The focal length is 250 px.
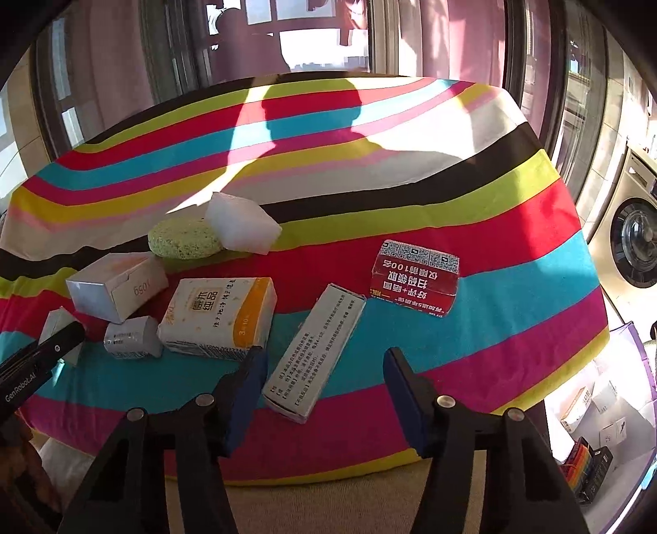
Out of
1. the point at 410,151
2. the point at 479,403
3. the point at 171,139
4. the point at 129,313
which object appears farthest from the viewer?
the point at 171,139

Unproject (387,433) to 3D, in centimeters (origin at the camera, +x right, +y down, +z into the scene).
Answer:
(3.5, 8.0, 11.7)

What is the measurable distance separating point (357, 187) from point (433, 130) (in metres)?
0.155

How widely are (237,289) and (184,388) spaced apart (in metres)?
0.075

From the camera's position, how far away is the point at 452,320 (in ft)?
0.525

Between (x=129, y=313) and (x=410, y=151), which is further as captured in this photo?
(x=410, y=151)

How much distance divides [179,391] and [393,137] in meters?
0.397

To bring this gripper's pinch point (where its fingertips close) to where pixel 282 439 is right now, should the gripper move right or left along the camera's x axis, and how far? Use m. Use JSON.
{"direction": "left", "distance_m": 0.023}

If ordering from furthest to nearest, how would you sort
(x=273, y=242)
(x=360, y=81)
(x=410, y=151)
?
(x=360, y=81)
(x=410, y=151)
(x=273, y=242)

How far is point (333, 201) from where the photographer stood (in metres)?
0.267

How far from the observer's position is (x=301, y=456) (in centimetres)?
11.0

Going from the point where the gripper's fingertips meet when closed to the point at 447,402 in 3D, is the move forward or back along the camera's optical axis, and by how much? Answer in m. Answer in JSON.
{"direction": "back", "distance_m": 0.057}

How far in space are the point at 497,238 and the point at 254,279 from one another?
0.236 metres

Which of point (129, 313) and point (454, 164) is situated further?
point (454, 164)

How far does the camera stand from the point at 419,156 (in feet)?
0.957

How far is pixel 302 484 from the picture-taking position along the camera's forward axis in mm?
101

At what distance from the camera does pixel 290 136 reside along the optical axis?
0.360 meters

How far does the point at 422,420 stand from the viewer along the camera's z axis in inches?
2.65

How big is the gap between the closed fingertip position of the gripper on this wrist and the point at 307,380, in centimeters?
2.3

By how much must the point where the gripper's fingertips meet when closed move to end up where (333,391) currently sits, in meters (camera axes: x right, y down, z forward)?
(0.005, 0.025, 0.006)

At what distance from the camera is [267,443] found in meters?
0.115

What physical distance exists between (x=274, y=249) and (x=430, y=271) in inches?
5.18

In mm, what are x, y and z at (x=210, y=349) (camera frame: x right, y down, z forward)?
(-67, 39, 136)

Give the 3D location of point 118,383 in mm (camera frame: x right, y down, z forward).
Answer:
(-156, 75, 135)

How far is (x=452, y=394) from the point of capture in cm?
12.7

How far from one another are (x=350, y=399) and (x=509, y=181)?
0.292 m

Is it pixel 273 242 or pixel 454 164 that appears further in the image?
pixel 454 164
